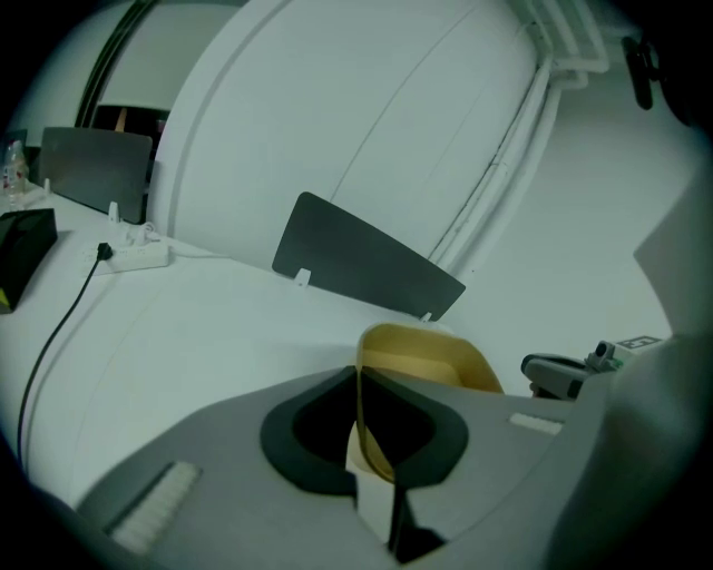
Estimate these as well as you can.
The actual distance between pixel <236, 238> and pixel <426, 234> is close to seventy-one centimetres.
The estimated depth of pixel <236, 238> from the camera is forty-six centimetres.
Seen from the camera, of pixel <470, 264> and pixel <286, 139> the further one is pixel <470, 264>.
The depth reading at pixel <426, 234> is sixty-seven centimetres.
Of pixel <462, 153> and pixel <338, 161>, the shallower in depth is pixel <338, 161>.
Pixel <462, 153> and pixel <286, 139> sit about sixty-five centimetres from each other.
